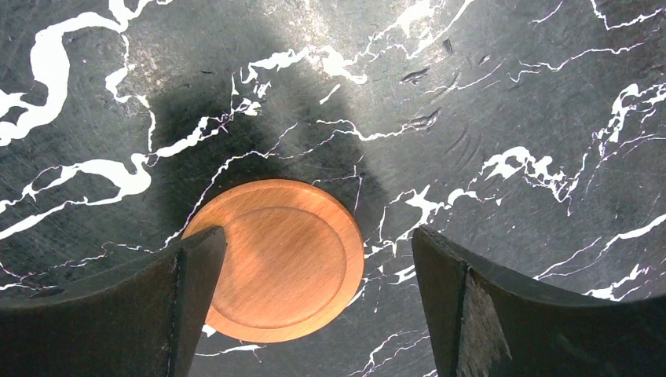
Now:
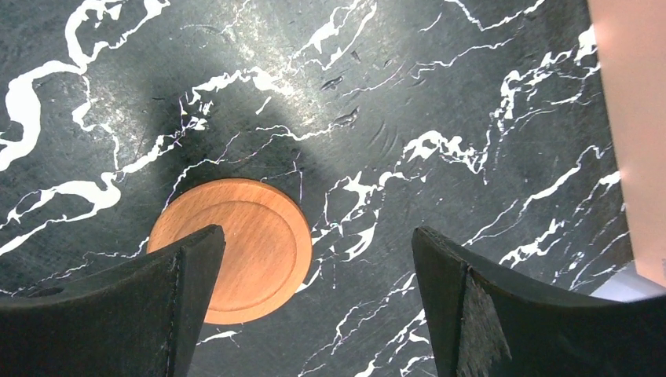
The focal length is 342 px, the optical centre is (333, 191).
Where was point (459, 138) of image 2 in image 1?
[549, 159]
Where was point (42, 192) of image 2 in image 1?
[63, 168]
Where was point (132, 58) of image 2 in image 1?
[182, 19]
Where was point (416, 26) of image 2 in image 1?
[528, 15]
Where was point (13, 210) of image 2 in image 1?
[29, 186]
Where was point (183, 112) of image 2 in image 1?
[234, 92]
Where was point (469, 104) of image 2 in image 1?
[570, 119]
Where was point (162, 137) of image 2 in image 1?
[206, 118]
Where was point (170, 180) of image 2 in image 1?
[208, 170]
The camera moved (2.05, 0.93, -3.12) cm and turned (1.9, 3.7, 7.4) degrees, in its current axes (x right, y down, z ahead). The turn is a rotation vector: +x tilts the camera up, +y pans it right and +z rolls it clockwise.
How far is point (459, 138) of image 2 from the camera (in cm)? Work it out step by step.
In image 1: (549, 159)
Lens distortion: small
With the camera's turn undone = (549, 159) rotated by (-1.9, -3.7, -7.4) degrees = (514, 146)
Parallax in x = 514 - 459 = 55 px
Pixels from centre = 514 - 333 = 181 px
Depth = (focal length × move right - pixels from centre × move ahead) / parallax = (342 × 2.05 - 181 × (-3.12)) / 55 = (701.1 - (-564.72)) / 55 = 1265.82 / 55 = 23.0 cm
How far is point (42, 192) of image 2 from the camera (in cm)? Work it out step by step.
In image 1: (63, 168)
Lens distortion: small
With the camera's turn undone = (63, 168) rotated by (-1.9, -3.7, -7.4) degrees = (25, 217)
Parallax in y = 217 - 192 = 25 px
Pixels from centre = 217 - 191 = 26 px
Depth = (focal length × move down - pixels from centre × move ahead) / parallax = (342 × 0.93 - 26 × (-3.12)) / 25 = (318.06 - (-81.12)) / 25 = 399.18 / 25 = 16.0 cm
